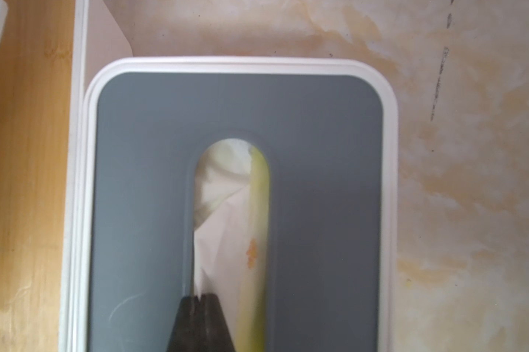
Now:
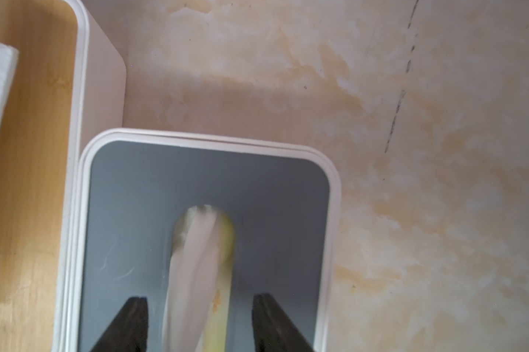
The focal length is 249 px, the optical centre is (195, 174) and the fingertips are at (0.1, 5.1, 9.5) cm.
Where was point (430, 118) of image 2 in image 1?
[481, 76]
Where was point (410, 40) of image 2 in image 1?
out of view
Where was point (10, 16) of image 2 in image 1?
out of view
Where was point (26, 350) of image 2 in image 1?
out of view
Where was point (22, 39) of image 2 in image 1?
[17, 11]
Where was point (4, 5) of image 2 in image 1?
out of view
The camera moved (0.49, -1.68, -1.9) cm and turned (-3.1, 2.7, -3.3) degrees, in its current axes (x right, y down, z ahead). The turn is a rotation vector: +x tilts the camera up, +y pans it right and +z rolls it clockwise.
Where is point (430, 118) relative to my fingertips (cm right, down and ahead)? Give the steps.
Same point in image 1: (481, 76)
Lens distortion: small
With the camera's turn undone = (481, 76) rotated by (3.1, -2.7, 3.3) degrees = (466, 82)
Parallax in x = 466 − 430 = 36 px
Pixels from centre = 466 − 195 = 271 px
Depth = (focal length × move right − pixels from centre × move ahead) / parallax = (249 × 0.49 − 271 × (-1.9)) / 36 = (122.01 − (-514.9)) / 36 = 636.91 / 36 = 17.7 cm
Right of the camera ≈ 16.7 cm
Down from the camera ≈ -3.7 cm
From the fingertips = (right, down, depth) − fingertips = (16.7, -3.7, 17.7) − (0.1, 5.1, 9.5) = (16.6, -8.8, 8.2) cm
Would closing now pinch that exact spot? no
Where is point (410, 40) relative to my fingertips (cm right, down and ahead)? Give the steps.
Same point in image 1: out of view, so can't triangulate
Depth ≈ 17.4 cm
Right of the camera ≈ 15.0 cm
Down from the camera ≈ -8.8 cm
From the fingertips = (right, down, depth) − fingertips = (15.0, -8.8, 17.4) − (0.1, 5.1, 9.5) = (14.9, -13.9, 7.9) cm
Would closing now pinch that exact spot? no
